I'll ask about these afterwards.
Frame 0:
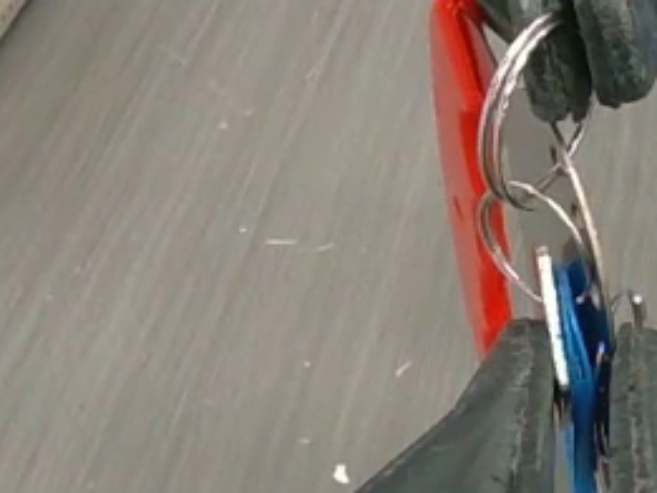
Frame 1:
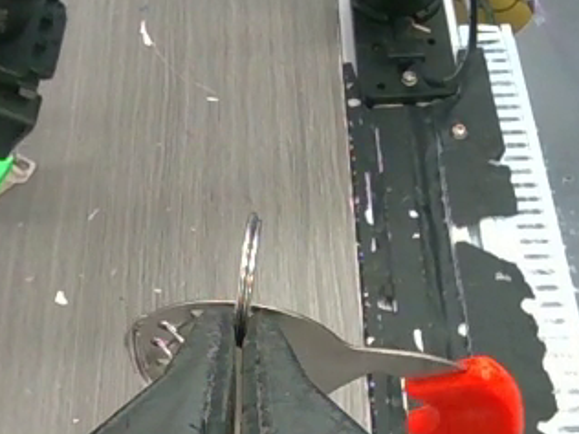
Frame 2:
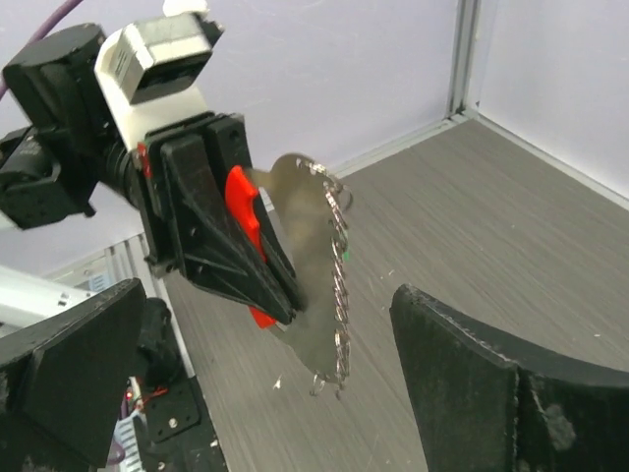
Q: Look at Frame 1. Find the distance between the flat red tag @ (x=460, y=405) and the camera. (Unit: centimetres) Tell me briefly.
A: Looks like 18.3 centimetres.
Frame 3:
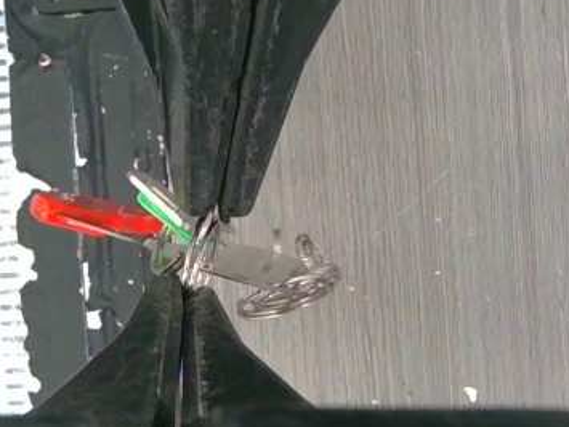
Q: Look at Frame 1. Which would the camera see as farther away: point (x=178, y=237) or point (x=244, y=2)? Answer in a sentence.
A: I'd go with point (x=244, y=2).
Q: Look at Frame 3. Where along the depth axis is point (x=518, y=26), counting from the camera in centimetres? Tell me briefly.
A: Roughly 46.2 centimetres from the viewpoint.
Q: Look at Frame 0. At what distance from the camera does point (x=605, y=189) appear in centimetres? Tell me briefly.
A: 62.7 centimetres, roughly.
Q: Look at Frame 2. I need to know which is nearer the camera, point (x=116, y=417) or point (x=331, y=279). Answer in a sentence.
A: It looks like point (x=116, y=417) is nearer.
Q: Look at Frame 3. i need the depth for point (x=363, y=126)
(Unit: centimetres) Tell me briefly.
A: Maybe 46.0 centimetres.
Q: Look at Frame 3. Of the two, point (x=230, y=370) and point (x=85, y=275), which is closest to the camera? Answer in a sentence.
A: Pretty sure it's point (x=230, y=370).
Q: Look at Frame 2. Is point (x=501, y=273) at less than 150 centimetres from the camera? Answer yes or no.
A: yes
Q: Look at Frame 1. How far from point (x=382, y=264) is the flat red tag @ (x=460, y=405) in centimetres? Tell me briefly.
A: Straight line: 32.3 centimetres.
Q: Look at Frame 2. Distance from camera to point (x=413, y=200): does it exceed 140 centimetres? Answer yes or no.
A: no
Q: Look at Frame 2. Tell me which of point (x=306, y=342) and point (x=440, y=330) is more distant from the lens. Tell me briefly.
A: Farther: point (x=306, y=342)
